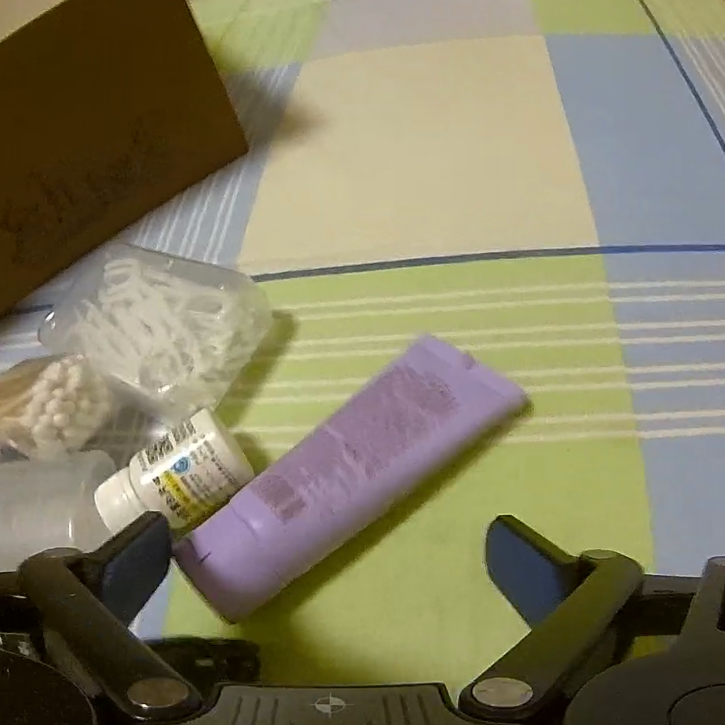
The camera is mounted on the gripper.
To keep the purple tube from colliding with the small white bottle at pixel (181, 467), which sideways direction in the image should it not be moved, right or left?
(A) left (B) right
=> (A) left
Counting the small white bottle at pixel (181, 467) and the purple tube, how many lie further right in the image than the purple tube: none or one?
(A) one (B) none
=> (B) none
